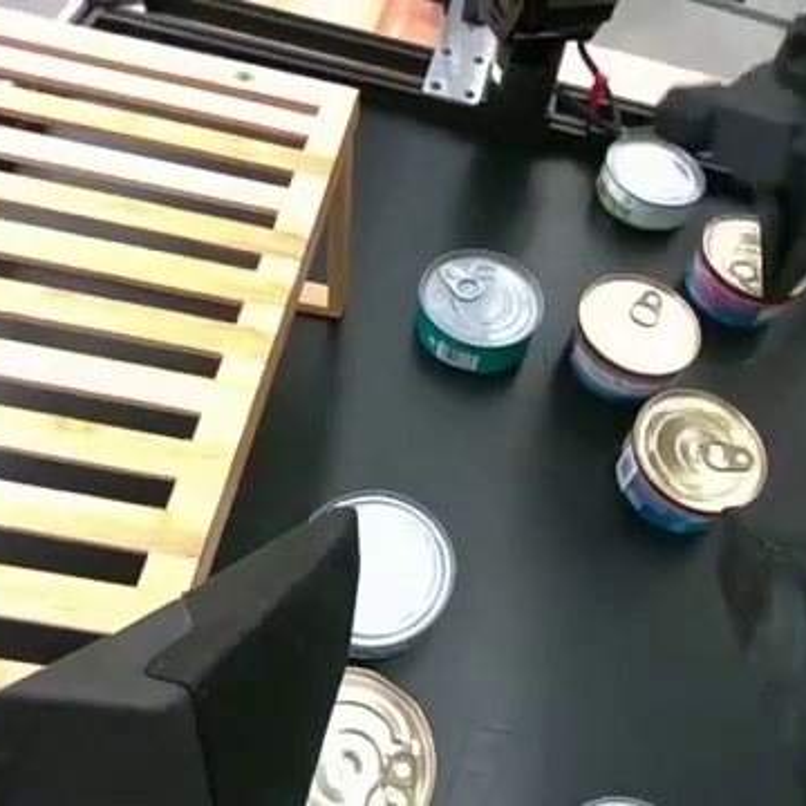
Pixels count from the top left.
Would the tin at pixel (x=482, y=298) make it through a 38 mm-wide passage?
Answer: No.
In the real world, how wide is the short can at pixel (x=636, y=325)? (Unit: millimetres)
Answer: 87 mm.
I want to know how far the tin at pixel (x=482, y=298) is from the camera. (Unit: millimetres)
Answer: 489 mm.
